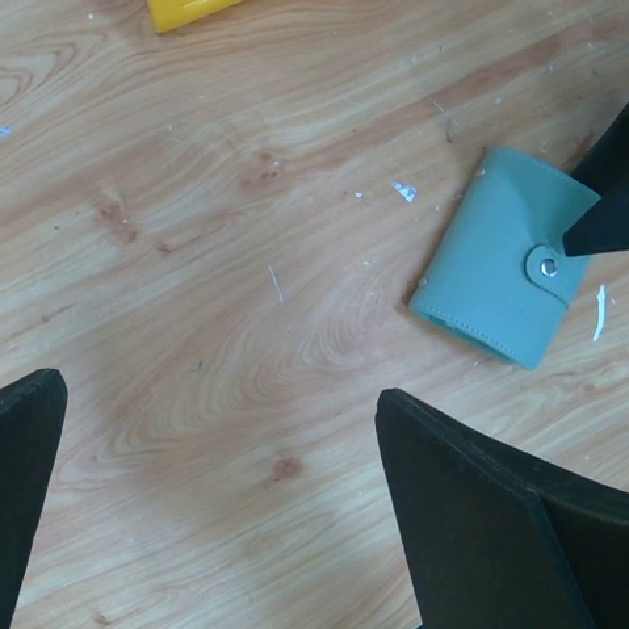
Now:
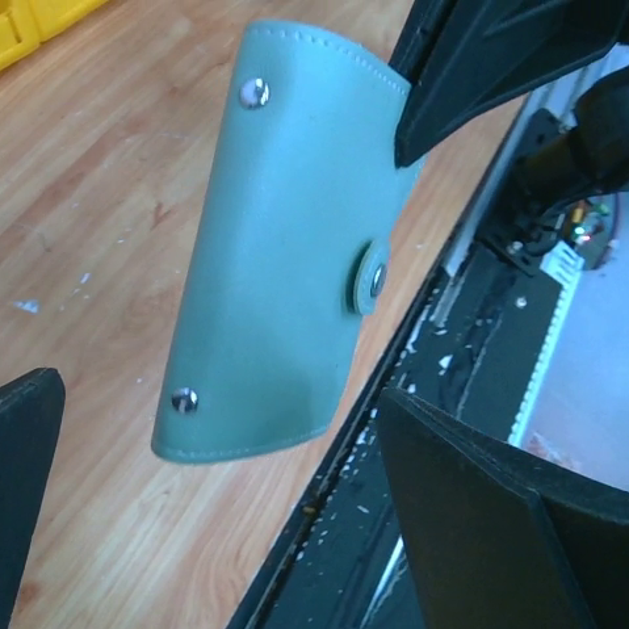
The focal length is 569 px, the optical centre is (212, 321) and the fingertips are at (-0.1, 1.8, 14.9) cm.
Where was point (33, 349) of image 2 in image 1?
[392, 238]
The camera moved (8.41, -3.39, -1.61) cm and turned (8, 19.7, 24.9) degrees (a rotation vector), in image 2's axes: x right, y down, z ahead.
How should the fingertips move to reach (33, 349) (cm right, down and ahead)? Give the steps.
Same point in image 1: (392, 238)
Lens distortion: small
With the camera's turn undone = (392, 238) rotated by (-8, -19.7, -24.9) degrees = (163, 295)
Shift in x = 163 - 33 = 130 px
Pixels from centre = 163 - 212 = -49 px
Depth = (focal length * move right - pixels from centre * move ahead) / shift = (569 * 8.41 - (-49) * (-1.61)) / 130 = (4785.29 - 78.89) / 130 = 4706.4 / 130 = 36.2 cm
Right of the camera = (x - centre x) * depth / focal length = (33 - 212) * 36.2 / 569 = -11.4 cm
Down from the camera = (y - centre y) * depth / focal length = (349 - 321) * 36.2 / 569 = 1.8 cm
Offset = (right, down, depth) - fingertips = (-11.4, 1.8, 36.2) - (-0.1, 1.8, 14.9) = (-11.3, 0.0, 21.3) cm
Between the fingers? no
